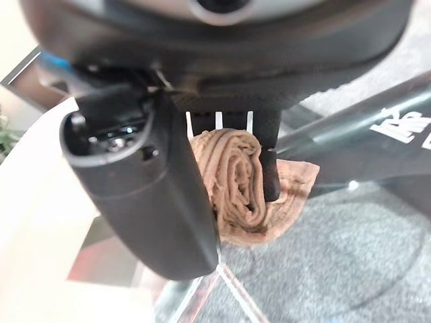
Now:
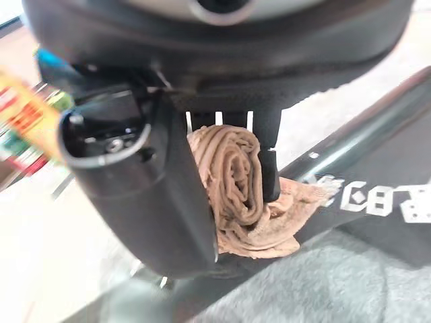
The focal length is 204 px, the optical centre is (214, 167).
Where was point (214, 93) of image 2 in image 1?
on the gripper
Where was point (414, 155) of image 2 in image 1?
out of view
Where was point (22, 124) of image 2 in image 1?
hidden
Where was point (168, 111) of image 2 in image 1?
on the gripper
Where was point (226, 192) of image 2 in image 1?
moved
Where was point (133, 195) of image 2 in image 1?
on the gripper
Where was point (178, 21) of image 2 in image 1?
on the gripper
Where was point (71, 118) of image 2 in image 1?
on the gripper
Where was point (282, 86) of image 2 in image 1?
on the gripper
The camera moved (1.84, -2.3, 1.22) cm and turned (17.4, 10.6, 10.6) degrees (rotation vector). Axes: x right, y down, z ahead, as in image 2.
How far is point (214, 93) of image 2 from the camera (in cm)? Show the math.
Same point in image 1: it moves with the camera, so can't triangulate
Estimated depth ~ 5.8 cm
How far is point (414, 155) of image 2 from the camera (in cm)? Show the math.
Same point in image 1: out of view, so can't triangulate
Estimated depth ~ 14.2 cm
